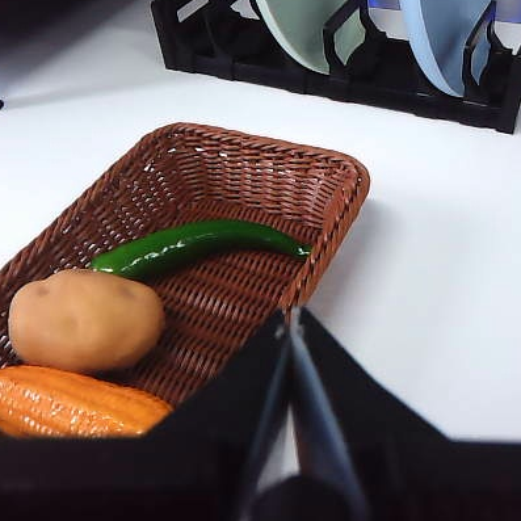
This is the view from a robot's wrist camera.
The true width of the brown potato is 0.061 metres.
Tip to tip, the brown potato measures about 0.088 metres.
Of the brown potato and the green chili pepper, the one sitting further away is the green chili pepper.
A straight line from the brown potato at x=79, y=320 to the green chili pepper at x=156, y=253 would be 0.086 metres long.
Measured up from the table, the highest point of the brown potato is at 0.078 metres.
